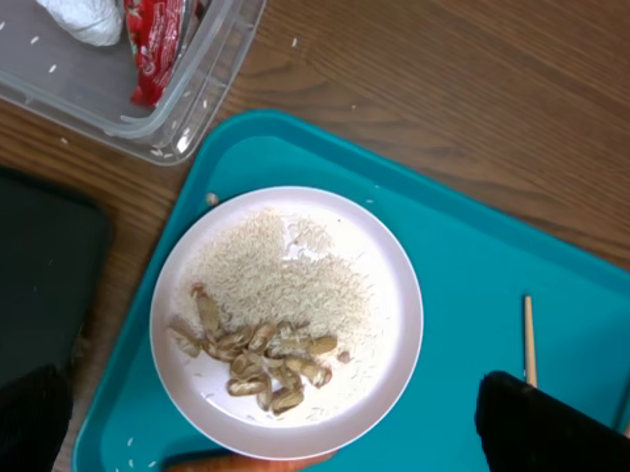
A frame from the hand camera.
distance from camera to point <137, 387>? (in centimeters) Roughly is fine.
29
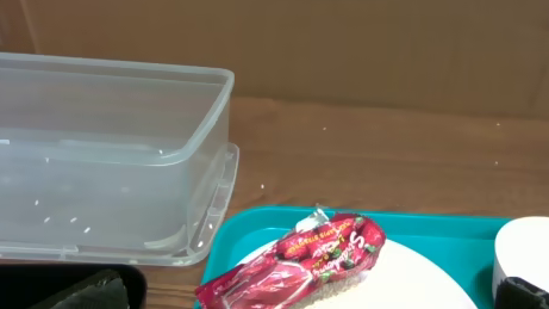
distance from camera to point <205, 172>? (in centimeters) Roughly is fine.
33
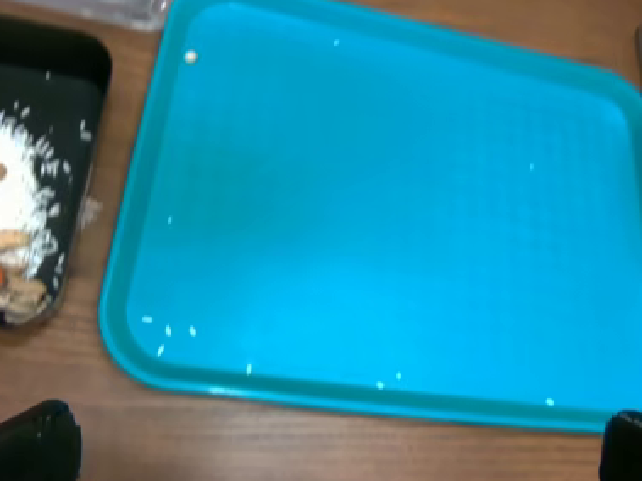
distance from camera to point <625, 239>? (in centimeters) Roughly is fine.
44
